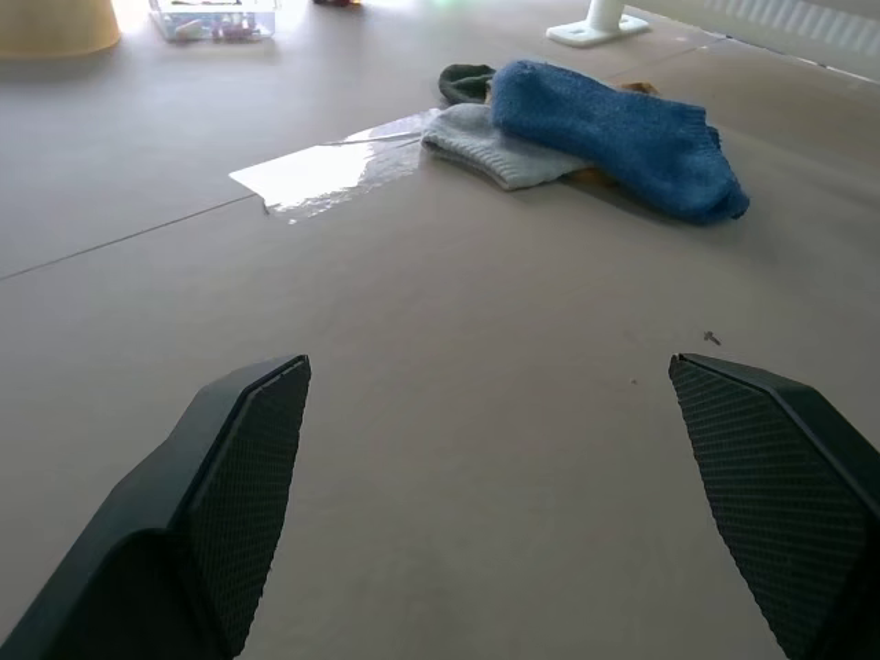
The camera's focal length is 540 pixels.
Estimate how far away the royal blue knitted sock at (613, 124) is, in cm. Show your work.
True size: about 15.8 cm
Edge pixels: (502, 68), (740, 189)
Size in pixels = sqrt((740 - 502)^2 + (189 - 68)^2) = 267 px
Distance from the camera = focal length * true size / size in pixels = 540 * 15.8 / 267 = 32.0 cm
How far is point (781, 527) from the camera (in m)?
0.071
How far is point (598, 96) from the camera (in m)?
0.337
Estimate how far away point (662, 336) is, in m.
0.229
